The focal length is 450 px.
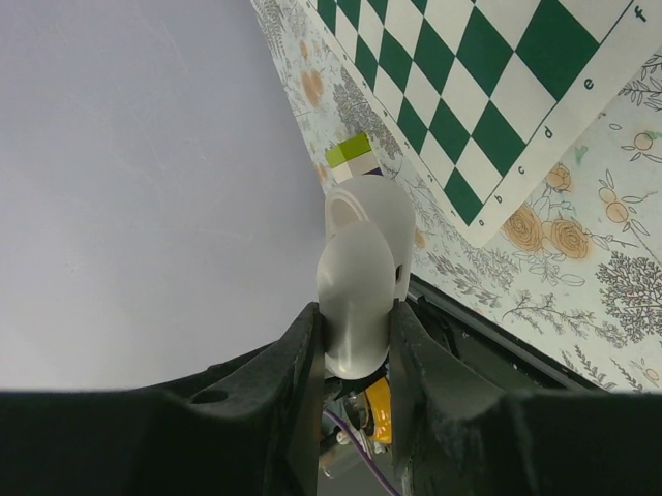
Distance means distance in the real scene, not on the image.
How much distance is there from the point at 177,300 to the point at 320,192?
0.318 m

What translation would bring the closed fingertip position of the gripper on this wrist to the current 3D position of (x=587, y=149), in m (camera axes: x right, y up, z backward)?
(0.120, 0.070, -0.068)

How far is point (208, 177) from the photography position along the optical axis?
0.763m

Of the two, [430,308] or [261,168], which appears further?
[261,168]

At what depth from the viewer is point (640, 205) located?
0.662 ft

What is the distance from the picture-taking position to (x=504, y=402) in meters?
0.038

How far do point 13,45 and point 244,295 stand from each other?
49.8 cm

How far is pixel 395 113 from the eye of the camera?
384 millimetres

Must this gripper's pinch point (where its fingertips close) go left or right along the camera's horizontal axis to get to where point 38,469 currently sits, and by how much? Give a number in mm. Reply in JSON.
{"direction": "left", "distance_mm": 29}

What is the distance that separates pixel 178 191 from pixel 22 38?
28.4 cm

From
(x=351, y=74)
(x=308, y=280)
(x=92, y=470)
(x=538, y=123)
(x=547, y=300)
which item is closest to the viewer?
(x=92, y=470)

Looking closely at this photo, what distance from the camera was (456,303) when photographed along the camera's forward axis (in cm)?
45.3

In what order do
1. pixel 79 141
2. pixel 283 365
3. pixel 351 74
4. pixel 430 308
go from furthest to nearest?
pixel 79 141
pixel 430 308
pixel 351 74
pixel 283 365

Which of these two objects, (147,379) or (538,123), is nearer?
(538,123)

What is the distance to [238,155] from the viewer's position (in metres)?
0.769

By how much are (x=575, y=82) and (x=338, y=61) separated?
11.17 inches

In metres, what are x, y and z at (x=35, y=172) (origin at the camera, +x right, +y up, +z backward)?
(-0.434, 0.112, -0.683)

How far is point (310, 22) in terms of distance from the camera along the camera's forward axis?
46.5 centimetres

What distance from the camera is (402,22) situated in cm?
31.2

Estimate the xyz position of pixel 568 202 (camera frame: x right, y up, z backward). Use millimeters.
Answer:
(135, 26, -245)

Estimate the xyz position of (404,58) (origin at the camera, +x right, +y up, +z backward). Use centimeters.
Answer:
(5.6, 14.1, -33.1)

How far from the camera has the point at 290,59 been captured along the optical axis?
0.587 metres

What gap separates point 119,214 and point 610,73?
0.716 m

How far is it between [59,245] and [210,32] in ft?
1.333

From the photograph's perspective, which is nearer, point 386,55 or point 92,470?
point 92,470

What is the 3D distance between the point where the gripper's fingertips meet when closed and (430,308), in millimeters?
393

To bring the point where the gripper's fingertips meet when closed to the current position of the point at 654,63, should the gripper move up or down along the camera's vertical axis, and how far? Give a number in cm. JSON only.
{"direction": "up", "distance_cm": 9.3}
